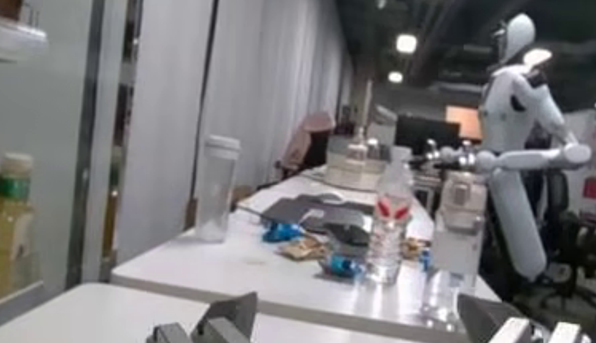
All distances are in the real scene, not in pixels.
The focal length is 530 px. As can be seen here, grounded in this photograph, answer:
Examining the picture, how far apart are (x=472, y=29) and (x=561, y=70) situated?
1401 millimetres

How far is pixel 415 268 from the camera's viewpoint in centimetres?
99.4

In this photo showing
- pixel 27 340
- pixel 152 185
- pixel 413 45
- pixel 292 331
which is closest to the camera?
pixel 27 340

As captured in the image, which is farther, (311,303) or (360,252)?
(360,252)

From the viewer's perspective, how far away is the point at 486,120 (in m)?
2.271

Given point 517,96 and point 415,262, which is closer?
point 415,262

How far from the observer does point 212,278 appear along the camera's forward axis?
0.770 m

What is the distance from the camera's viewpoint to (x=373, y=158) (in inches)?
92.17

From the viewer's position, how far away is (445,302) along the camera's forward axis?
70.9 centimetres

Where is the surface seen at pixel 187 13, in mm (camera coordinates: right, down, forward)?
(-576, -824, 2798)

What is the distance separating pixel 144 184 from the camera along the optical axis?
2.595m

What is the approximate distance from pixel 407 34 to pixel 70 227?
5648mm

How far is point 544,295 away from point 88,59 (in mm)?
3400

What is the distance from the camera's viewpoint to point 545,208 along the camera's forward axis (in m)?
3.799

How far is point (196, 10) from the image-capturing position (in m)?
2.913

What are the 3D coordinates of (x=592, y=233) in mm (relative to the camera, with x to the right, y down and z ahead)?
(1983, 418, 3419)

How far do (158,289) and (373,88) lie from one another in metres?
6.497

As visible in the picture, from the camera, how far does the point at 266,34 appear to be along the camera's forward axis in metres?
4.378

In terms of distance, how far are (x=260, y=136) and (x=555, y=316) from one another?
8.974 ft

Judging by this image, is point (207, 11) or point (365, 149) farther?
point (207, 11)

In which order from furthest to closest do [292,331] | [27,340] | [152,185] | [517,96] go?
[152,185] → [517,96] → [292,331] → [27,340]

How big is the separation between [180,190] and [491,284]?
176.4cm

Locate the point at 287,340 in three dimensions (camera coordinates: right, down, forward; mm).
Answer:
(-11, 187, 581)
